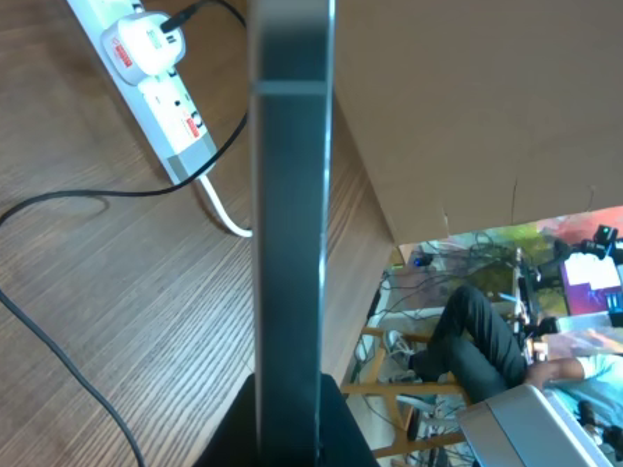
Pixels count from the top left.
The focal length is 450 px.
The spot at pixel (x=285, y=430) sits 6 cm from the camera.
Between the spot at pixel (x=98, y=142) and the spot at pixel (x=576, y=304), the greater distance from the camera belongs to the spot at pixel (x=576, y=304).
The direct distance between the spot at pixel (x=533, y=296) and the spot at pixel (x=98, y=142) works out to 232 cm.
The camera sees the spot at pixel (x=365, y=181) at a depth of 84 cm.
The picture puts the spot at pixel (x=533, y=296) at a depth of 228 cm.
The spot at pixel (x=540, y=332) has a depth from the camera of 216 cm.
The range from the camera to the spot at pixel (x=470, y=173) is 78 cm.
